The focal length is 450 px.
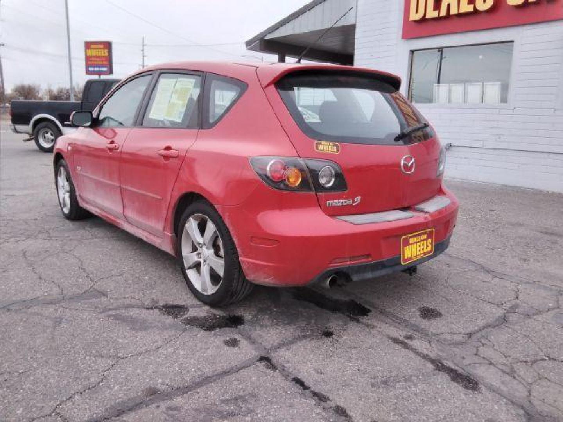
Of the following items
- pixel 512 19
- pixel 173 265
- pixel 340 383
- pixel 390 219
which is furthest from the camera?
pixel 512 19

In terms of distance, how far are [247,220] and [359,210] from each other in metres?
0.69

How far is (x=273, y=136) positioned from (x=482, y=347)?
5.93 feet

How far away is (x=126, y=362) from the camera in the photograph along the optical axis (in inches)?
98.8

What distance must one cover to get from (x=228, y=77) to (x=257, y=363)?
6.14 ft

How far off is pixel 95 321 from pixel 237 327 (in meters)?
0.94

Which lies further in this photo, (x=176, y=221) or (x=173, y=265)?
(x=173, y=265)

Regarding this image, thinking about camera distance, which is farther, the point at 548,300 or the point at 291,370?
the point at 548,300

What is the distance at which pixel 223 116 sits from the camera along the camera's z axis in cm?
303

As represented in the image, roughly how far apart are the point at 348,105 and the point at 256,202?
979mm

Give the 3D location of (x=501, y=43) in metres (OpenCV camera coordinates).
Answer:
(4.11, -3.13, 8.48)

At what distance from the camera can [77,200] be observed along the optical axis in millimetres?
5188

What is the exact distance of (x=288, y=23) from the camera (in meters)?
12.4

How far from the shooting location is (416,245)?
9.66ft

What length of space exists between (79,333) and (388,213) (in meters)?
2.09

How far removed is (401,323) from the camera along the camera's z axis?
3041mm

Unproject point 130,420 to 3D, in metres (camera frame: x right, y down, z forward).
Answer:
(-0.68, 0.95, 2.06)

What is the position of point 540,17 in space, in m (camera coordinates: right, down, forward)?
(4.45, -3.32, 7.76)

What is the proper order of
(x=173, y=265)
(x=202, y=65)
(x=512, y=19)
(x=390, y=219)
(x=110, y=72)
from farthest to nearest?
(x=110, y=72) > (x=512, y=19) > (x=173, y=265) > (x=202, y=65) > (x=390, y=219)

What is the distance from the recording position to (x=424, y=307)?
130 inches

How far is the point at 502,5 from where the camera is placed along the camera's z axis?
8.13 m

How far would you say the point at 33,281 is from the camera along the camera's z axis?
11.9ft

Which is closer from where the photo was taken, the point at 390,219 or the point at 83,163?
the point at 390,219
